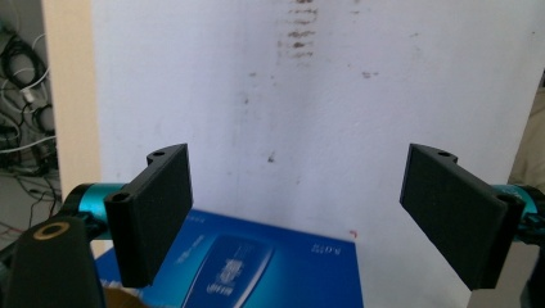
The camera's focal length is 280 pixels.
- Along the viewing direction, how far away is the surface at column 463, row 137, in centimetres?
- Depth: 29.5 centimetres.
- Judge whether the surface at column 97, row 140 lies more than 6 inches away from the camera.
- Yes.
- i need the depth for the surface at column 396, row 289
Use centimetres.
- Depth: 34.7 centimetres.
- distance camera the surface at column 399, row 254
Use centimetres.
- The surface at column 399, row 254 sits about 33.7 centimetres away.
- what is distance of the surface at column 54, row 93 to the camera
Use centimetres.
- Its depth is about 40.8 centimetres.
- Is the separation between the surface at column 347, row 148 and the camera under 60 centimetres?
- Yes.
